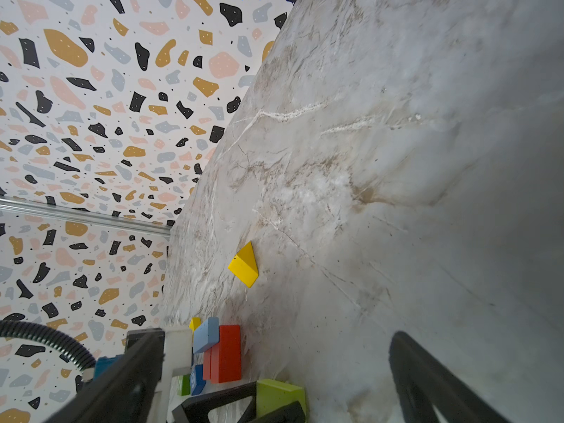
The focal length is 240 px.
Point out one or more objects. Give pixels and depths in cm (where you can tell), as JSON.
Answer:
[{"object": "blue numbered cube", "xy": [197, 381]}, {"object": "light blue slab", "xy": [205, 335], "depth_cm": 30.2}]

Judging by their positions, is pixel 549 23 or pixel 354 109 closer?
pixel 549 23

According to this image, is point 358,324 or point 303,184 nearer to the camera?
point 358,324

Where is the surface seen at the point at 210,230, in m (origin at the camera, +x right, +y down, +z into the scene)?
(-0.158, 0.040, 0.518)

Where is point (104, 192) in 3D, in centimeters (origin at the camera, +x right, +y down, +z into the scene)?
(-59.3, -5.8, 77.6)

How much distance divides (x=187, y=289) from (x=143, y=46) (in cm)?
50.1

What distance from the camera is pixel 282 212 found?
0.978 feet

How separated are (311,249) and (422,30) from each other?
193mm

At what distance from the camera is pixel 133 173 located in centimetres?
72.3

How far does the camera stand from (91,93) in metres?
0.516

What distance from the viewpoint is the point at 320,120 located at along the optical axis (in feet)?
0.890

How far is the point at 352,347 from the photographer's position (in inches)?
7.09

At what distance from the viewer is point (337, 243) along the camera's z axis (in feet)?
0.698

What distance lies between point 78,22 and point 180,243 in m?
0.529

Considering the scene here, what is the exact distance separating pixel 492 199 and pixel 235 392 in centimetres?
25.7

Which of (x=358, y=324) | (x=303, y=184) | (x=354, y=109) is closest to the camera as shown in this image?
(x=358, y=324)

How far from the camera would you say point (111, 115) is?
56.4 centimetres

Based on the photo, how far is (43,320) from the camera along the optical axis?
68.6 cm
